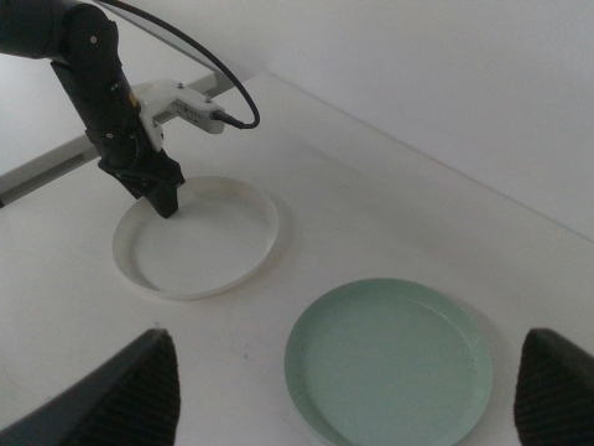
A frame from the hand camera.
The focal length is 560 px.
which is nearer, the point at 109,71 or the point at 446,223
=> The point at 109,71.
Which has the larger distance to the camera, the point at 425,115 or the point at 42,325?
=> The point at 425,115.
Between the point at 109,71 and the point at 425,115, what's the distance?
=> ~387 millimeters.
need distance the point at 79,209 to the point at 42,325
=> ~171 millimeters.
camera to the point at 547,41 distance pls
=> ~539 millimeters.
